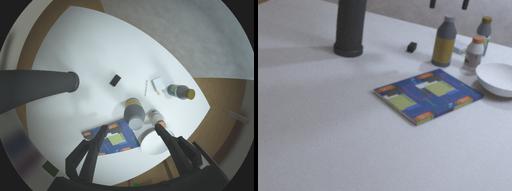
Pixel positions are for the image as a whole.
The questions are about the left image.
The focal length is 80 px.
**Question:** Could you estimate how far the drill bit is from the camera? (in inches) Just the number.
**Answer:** 11.7

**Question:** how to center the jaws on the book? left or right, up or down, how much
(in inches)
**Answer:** 2.4 left, 5.7 down

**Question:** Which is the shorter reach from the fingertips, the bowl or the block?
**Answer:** block

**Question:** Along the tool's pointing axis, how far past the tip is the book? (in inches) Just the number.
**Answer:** 6.6

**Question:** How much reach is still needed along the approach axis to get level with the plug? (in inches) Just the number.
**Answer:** 5.7

